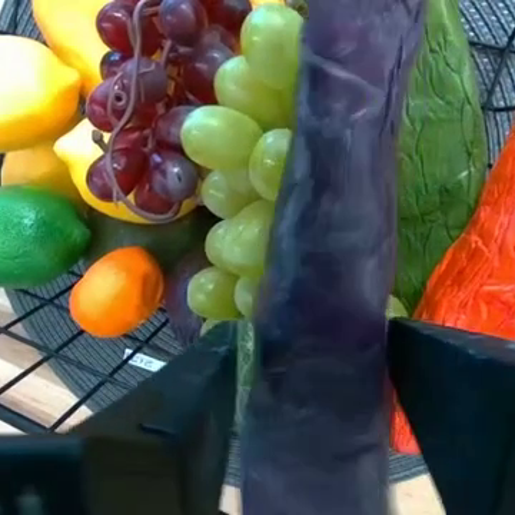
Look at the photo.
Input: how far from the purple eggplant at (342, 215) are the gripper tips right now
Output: It measures 0.03 m.
